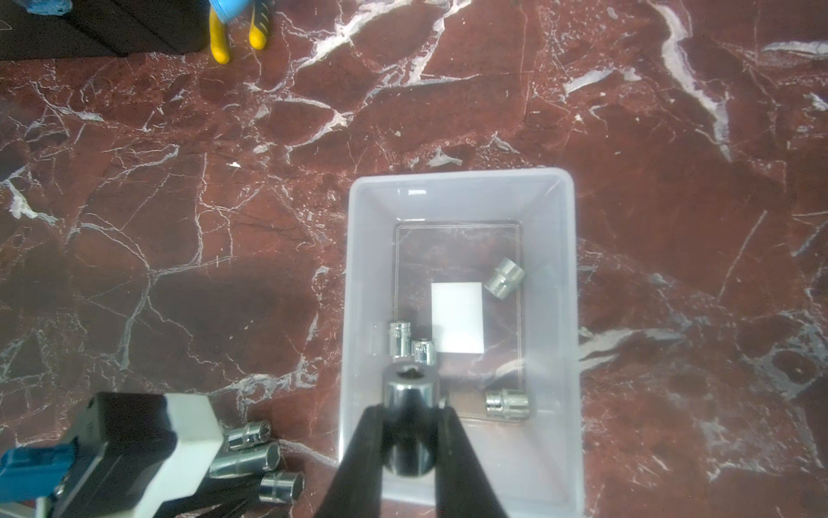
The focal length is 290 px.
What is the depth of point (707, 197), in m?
0.188
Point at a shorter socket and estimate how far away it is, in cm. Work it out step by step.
Position in the image: (507, 403)
Edge pixels: (485, 404), (528, 404)
Apparent size = 528 − 485 = 43 px
Real size ≈ 2.7 cm
Depth = focal length × real size / apparent size = 290 × 2.7 / 43 = 18.2 cm
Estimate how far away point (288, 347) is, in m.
0.229
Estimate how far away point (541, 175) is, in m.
0.139
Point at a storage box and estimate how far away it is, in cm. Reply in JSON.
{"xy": [507, 209], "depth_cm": 18.5}
